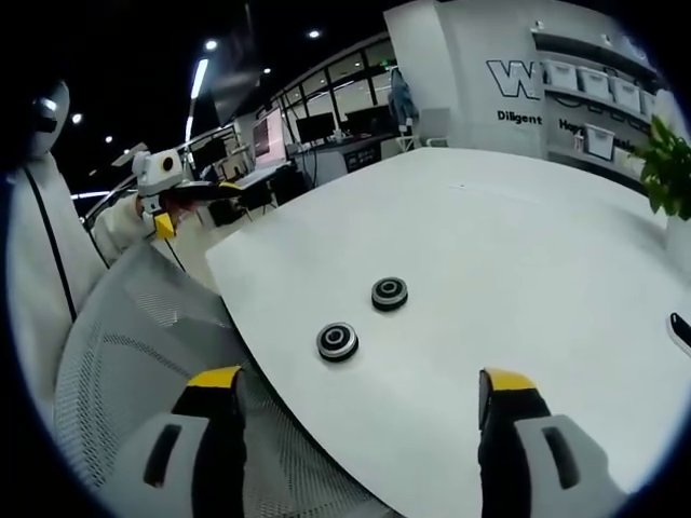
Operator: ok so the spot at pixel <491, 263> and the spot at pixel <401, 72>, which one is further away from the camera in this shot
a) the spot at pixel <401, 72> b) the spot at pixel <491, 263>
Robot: a)
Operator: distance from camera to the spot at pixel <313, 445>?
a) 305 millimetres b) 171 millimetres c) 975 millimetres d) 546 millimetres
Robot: b)
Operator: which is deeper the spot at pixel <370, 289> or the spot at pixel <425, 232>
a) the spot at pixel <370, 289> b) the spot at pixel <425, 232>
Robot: b)
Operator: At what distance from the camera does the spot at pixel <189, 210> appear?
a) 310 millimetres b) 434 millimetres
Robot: a)
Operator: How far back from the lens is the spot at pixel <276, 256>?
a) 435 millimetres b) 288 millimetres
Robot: a)
